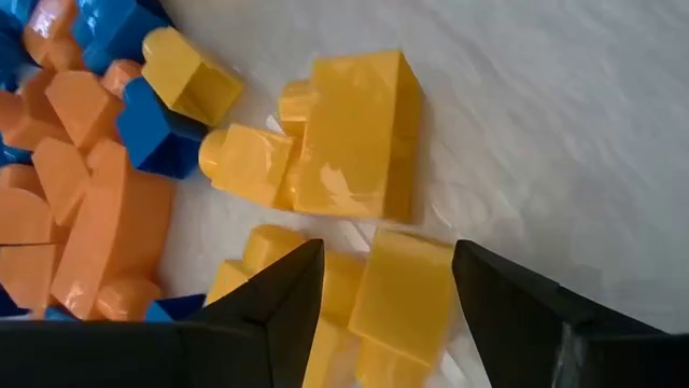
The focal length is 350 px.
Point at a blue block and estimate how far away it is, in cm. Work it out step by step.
Location: (162, 135)
Opposite edges: (132, 164), (172, 112)
Size in pixels = sqrt((172 - 132)^2 + (164 - 112)^2) = 66 px
Physical size: about 3.4 cm
Depth = focal length * physical size / size in pixels = 350 * 3.4 / 66 = 18.0 cm
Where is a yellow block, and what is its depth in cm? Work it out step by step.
Location: (407, 291)
Opposite edges: (392, 350), (424, 239)
Size in pixels = sqrt((424 - 392)^2 + (350 - 239)^2) = 116 px
Physical size: about 3.8 cm
Depth = focal length * physical size / size in pixels = 350 * 3.8 / 116 = 11.5 cm
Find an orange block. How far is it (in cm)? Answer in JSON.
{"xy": [62, 176], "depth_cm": 21.0}
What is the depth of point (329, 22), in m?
0.18
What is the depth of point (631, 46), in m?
0.12
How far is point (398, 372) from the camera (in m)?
0.12
